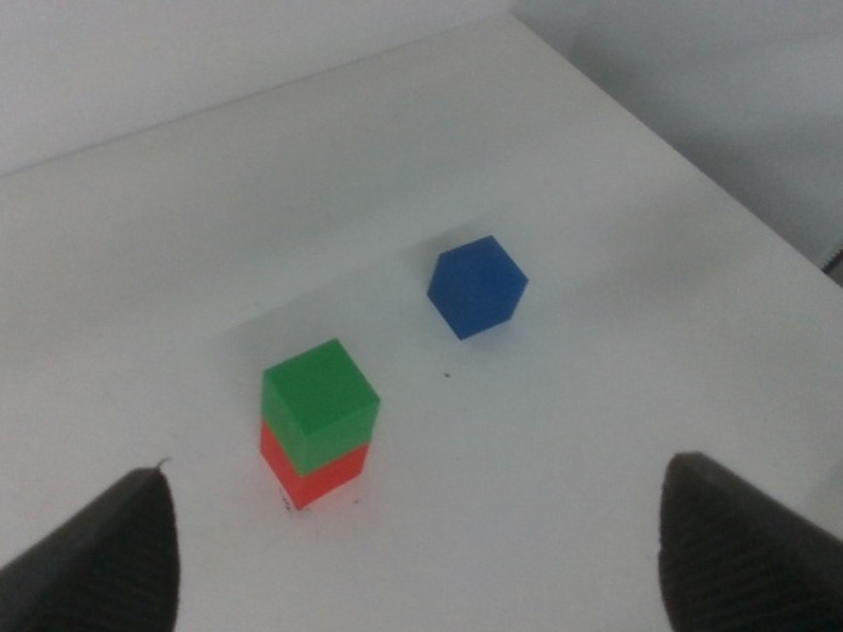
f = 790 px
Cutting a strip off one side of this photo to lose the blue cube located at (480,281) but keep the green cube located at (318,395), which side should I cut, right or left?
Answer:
right
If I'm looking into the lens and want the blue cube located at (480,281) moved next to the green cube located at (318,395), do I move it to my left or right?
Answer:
right
